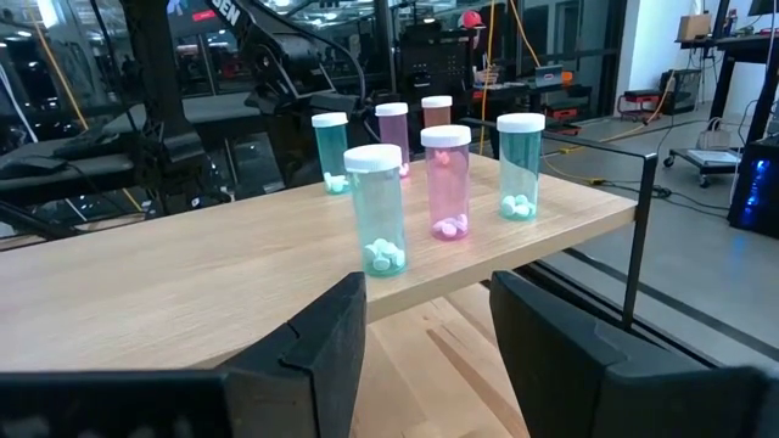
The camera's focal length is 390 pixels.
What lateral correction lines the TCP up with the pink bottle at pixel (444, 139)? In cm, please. Right 1.4 centimeters.
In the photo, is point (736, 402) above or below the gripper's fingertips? Below.
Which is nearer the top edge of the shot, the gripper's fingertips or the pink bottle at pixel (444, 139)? The pink bottle at pixel (444, 139).
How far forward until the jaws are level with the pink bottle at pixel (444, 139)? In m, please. 0.114 meters.
